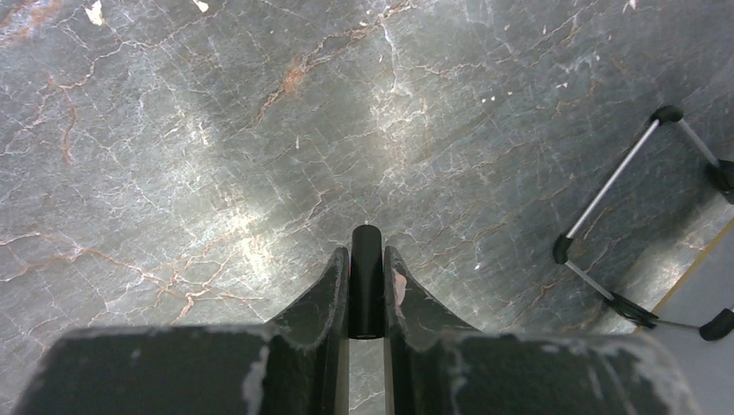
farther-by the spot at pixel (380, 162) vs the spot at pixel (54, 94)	6.5cm
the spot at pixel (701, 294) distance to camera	38.2cm
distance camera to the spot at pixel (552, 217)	31.1cm
